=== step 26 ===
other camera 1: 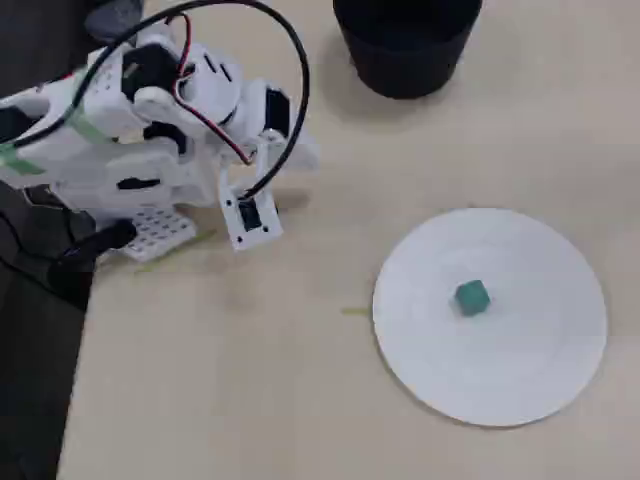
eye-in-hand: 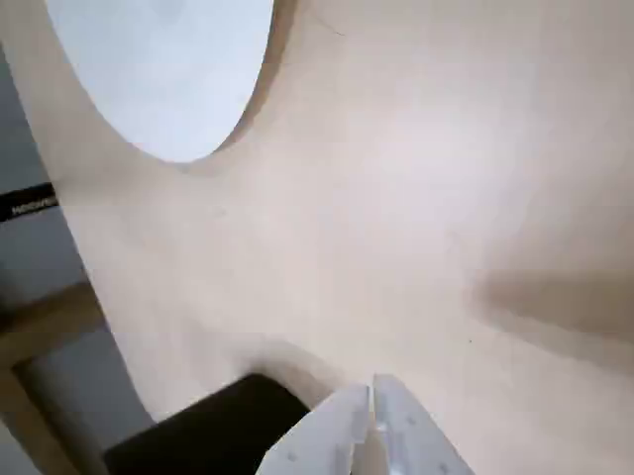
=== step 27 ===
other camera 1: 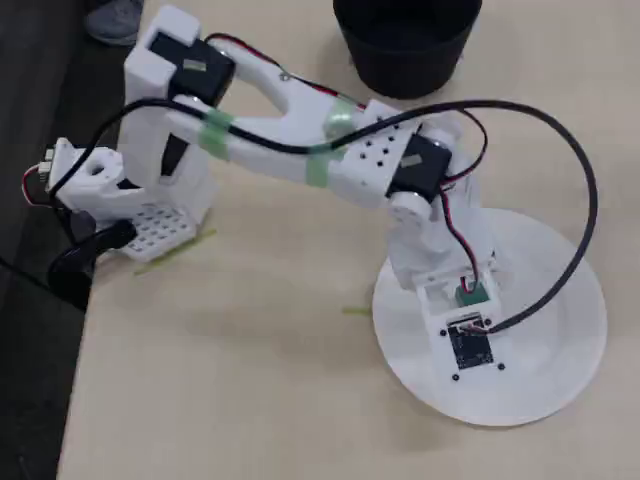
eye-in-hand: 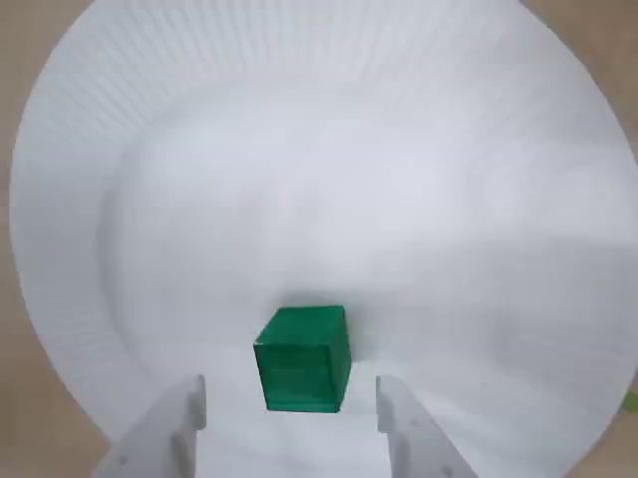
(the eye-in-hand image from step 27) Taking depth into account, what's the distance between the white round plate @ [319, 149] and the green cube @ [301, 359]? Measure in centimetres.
About 7.6 cm, straight-line.

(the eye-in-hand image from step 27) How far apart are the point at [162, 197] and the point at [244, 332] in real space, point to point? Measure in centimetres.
About 6.8 cm, straight-line.

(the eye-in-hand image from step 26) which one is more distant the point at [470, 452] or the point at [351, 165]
The more distant is the point at [470, 452].

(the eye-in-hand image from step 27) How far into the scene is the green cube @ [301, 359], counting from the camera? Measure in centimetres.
It's roughly 11.8 cm from the lens.

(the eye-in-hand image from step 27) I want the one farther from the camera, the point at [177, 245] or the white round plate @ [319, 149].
I'd go with the point at [177, 245].

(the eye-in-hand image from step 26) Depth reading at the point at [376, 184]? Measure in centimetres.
It's roughly 12.1 cm from the lens.

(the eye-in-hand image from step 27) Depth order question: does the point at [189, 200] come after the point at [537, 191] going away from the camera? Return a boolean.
True

